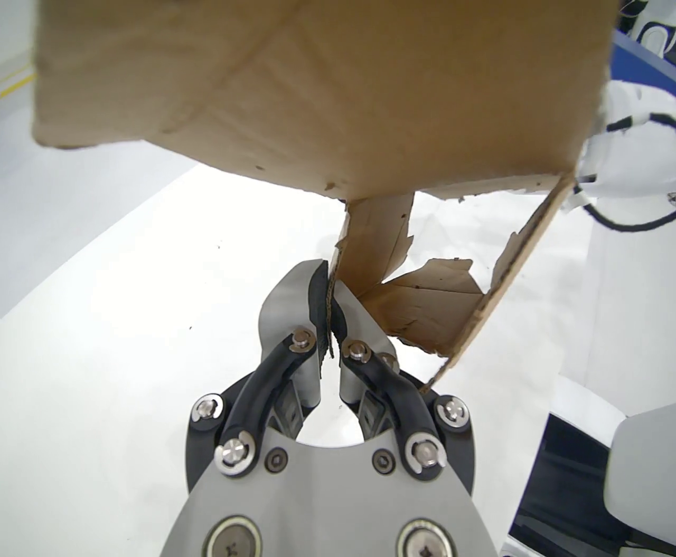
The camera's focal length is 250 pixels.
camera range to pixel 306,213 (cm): 37.5
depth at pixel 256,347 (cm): 28.9
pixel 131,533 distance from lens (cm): 20.5
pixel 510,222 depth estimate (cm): 40.6
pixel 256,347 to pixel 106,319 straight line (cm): 17.9
